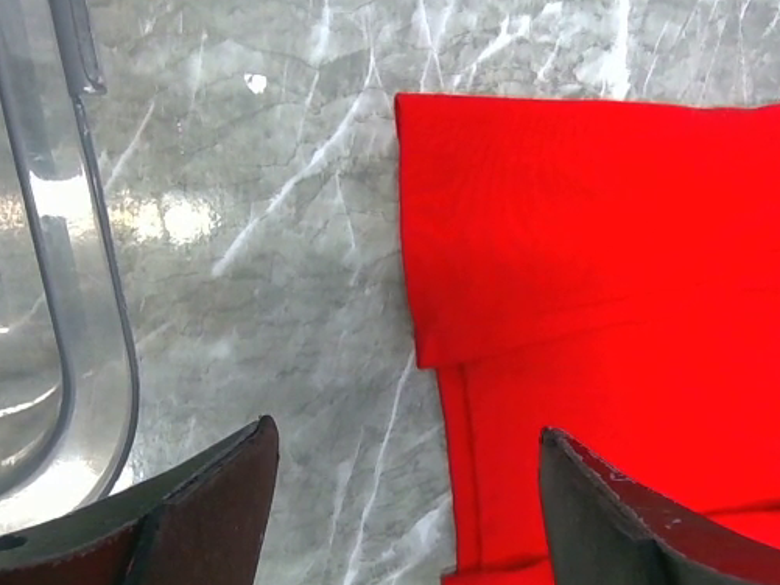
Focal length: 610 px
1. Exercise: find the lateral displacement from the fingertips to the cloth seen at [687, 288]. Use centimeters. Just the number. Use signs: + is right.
+11.9
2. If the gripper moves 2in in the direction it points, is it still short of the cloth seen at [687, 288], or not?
yes
